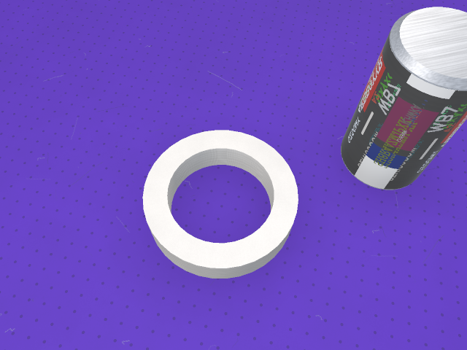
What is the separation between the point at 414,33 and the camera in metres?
0.23

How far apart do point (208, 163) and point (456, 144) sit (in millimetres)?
211

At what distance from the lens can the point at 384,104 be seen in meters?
0.25

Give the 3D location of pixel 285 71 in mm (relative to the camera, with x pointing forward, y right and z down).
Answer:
(379, 49, -97)

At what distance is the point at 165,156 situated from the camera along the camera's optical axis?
0.30m

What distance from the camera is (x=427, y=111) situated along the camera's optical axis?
232mm

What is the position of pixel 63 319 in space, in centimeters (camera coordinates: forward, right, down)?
(26.4, -11.1, 9.5)

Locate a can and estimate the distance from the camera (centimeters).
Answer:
(410, 99), 23.2 centimeters

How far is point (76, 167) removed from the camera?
0.32 meters

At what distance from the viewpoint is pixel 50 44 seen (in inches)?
15.40

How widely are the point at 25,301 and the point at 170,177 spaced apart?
0.416 ft

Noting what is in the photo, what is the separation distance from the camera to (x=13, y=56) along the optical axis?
0.38m

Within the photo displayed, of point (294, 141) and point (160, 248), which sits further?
point (294, 141)

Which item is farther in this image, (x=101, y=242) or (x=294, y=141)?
(x=294, y=141)

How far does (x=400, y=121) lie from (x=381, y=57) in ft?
0.13

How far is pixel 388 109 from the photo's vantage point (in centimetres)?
24.8

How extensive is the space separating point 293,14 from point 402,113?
224 millimetres
